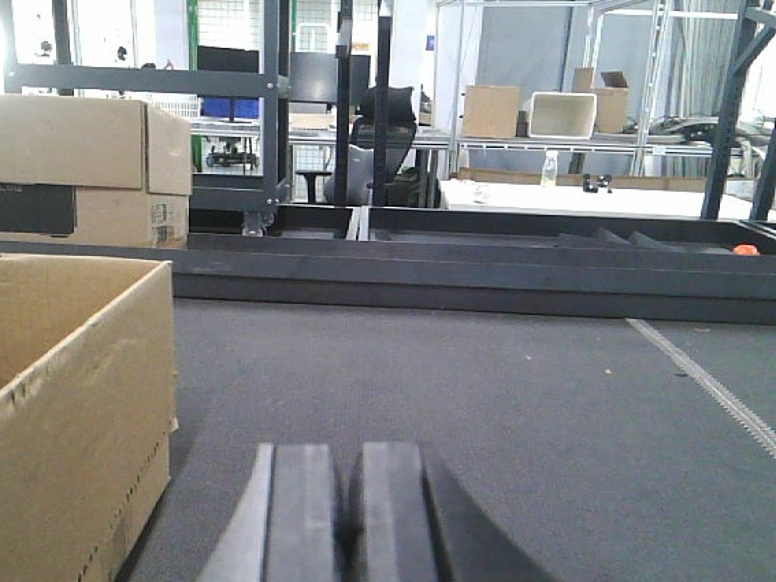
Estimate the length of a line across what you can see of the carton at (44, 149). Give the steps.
True span ≈ 22.4 cm
Endpoints: (40, 240), (47, 96)
Apparent span = sqrt((47 - 40)^2 + (240 - 96)^2) = 144 px
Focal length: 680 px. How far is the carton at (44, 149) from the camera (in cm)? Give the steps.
Distance from the camera = focal length * true span / apparent span = 680 * 22.4 / 144 = 105.8 cm
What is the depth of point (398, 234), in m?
1.814
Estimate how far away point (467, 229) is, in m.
1.860
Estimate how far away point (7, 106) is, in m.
1.006
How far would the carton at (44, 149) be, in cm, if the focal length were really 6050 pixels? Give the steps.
Distance from the camera = focal length * true span / apparent span = 6050 * 22.4 / 144 = 941.1 cm
